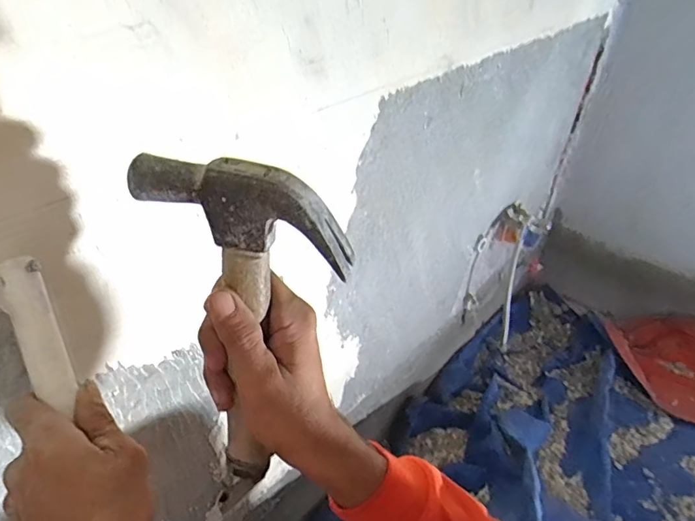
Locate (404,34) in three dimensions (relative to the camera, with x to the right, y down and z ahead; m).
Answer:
(0.071, -0.288, 0.614)

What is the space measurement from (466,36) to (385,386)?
0.707 meters

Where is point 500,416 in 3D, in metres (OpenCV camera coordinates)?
(0.382, 0.393, 1.235)

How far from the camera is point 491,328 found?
4.813 feet

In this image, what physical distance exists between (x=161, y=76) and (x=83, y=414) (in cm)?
27.1

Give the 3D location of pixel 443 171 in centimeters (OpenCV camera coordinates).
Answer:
(16.8, -15.7, 85.5)

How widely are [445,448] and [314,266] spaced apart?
29.43 inches

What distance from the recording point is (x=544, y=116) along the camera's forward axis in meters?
1.173

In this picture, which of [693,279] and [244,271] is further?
[693,279]

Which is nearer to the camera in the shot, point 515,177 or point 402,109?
point 402,109

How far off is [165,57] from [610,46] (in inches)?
54.08

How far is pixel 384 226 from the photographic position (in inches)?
30.51

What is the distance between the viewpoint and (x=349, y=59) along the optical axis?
1.809ft

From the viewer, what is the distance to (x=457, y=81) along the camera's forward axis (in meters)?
0.775

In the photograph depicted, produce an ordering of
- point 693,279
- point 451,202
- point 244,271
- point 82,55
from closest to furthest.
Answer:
point 244,271, point 82,55, point 451,202, point 693,279

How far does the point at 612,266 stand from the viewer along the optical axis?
1557 mm

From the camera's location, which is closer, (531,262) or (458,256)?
(458,256)

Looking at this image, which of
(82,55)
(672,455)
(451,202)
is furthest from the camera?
(672,455)

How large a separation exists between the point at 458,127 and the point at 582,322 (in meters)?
1.004

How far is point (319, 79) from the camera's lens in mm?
527

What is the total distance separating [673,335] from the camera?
4.994 feet

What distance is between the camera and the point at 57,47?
314 millimetres

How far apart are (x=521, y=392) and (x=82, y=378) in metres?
1.201
